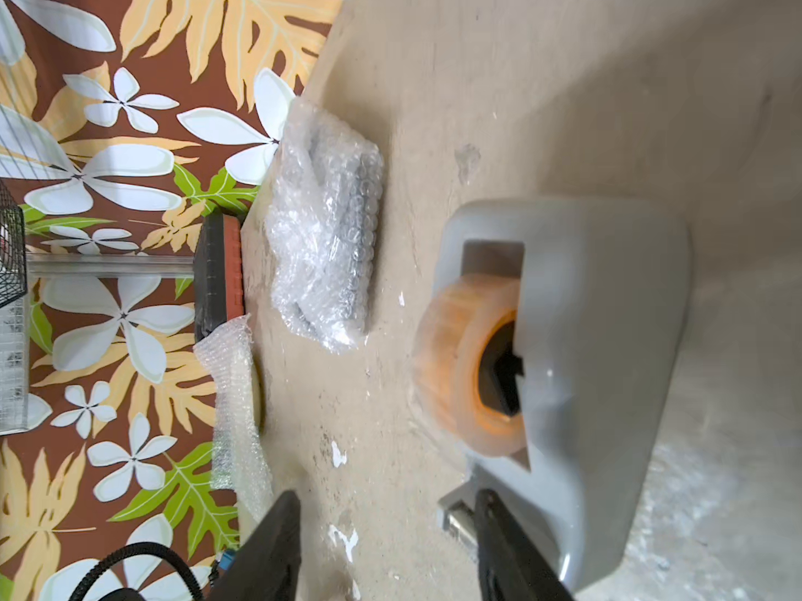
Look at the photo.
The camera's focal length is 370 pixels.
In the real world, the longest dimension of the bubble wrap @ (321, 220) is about 16 centimetres.
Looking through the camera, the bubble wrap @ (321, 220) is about 23 centimetres away.
